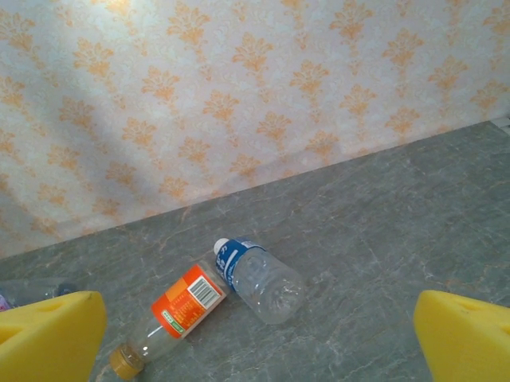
Input: Estimate depth: the blue label at (233, 250).
Output: 399 mm
Input: In this image, is the orange label at (188, 300) less than 530 mm from the tips of the fingers? True or false?
Output: true
Input: Sideways move to line up with the blue label at (233, 250), please.
Output: left: 33 mm
